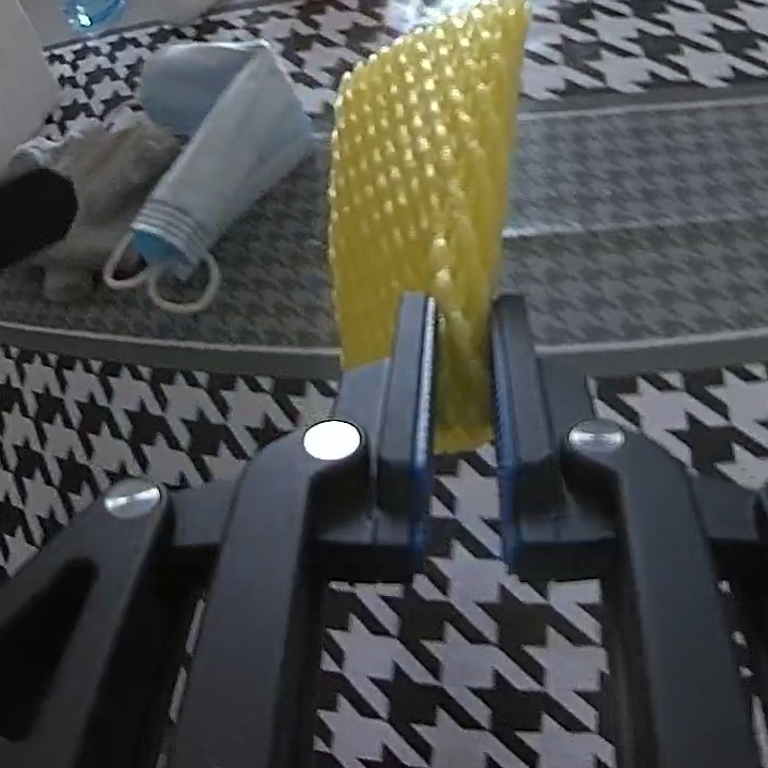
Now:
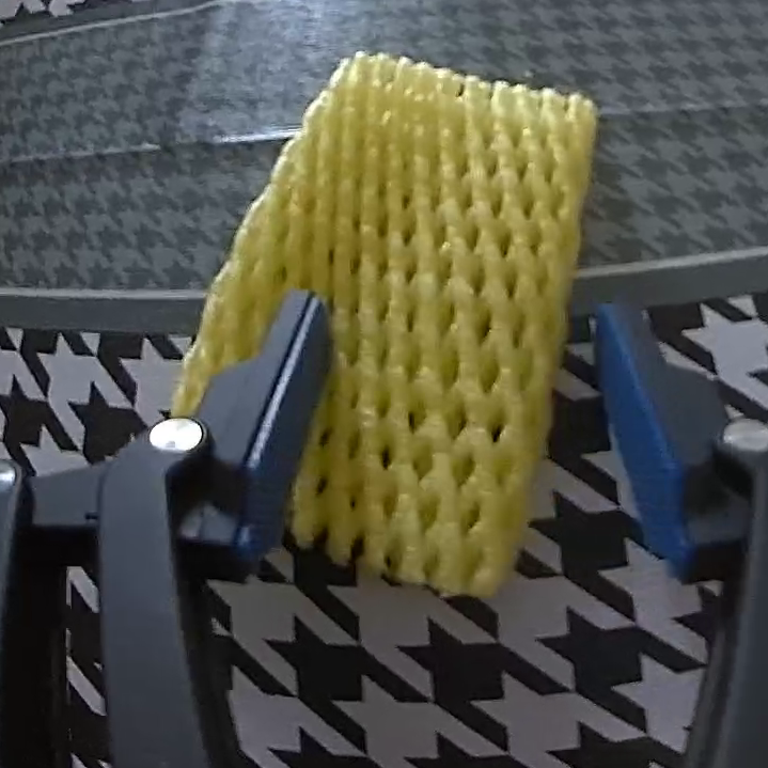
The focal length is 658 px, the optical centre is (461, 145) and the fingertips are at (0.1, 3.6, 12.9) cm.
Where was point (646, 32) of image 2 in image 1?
[704, 156]
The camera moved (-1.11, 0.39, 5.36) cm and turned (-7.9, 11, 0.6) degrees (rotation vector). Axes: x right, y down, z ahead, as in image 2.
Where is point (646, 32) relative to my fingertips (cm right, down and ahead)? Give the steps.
Same point in image 1: (704, 156)
Lens distortion: too large to triangulate
Estimated depth ≈ 18.6 cm
Right of the camera ≈ 5.5 cm
Down from the camera ≈ -3.3 cm
From the fingertips = (right, down, depth) - fingertips = (5.5, -3.3, 18.6) - (0.1, 3.6, 12.9) = (5.4, -6.9, 5.7) cm
Would closing now pinch that exact spot? no
